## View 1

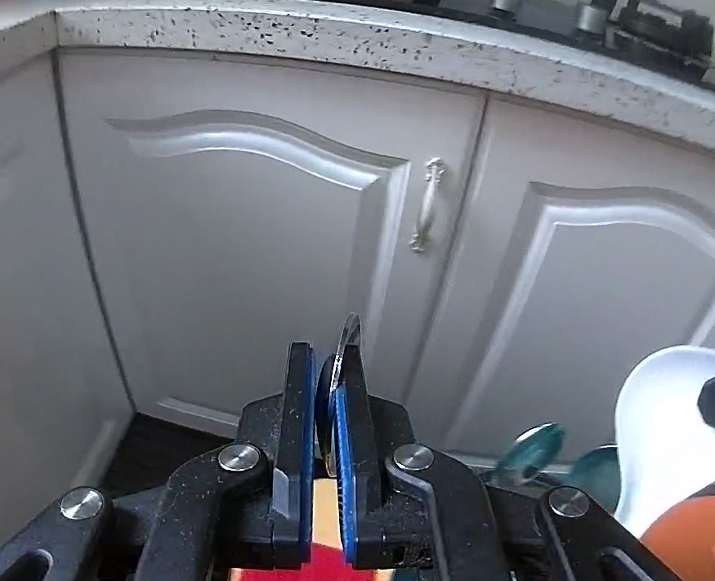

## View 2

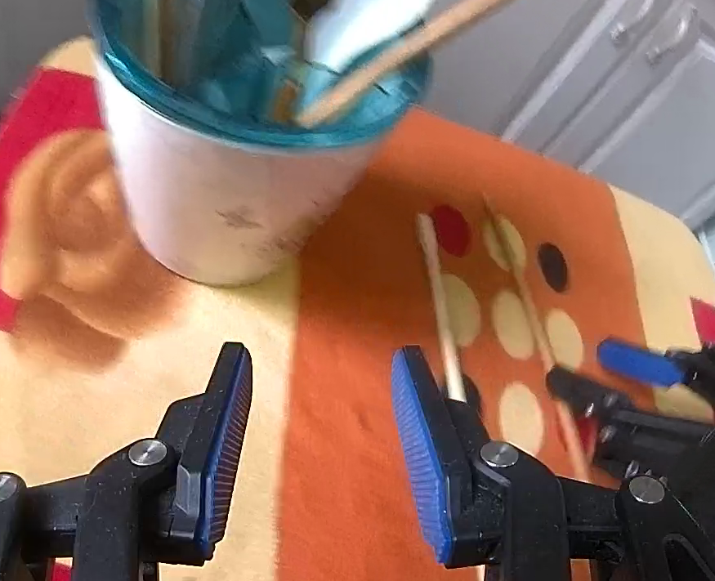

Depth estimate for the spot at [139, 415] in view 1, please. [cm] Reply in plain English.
The estimated depth of the spot at [139, 415] in view 1 from the camera is 86.2 centimeters.
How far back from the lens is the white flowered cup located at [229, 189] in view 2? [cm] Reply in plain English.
Relative to the camera, the white flowered cup located at [229, 189] in view 2 sits at a depth of 14.9 centimeters.
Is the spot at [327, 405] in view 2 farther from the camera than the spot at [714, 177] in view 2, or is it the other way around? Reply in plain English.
From the camera's viewpoint, the farther of the spot at [327, 405] in view 2 and the spot at [714, 177] in view 2 is the spot at [714, 177] in view 2.
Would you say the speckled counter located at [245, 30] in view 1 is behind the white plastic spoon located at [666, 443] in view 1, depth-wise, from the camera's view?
yes
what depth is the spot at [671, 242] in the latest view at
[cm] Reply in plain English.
The spot at [671, 242] in the latest view sits 39.8 centimeters from the camera.
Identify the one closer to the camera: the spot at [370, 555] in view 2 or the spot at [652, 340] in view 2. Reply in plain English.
The spot at [370, 555] in view 2 and the spot at [652, 340] in view 2 differ in depth, and the closer of them is the spot at [370, 555] in view 2.
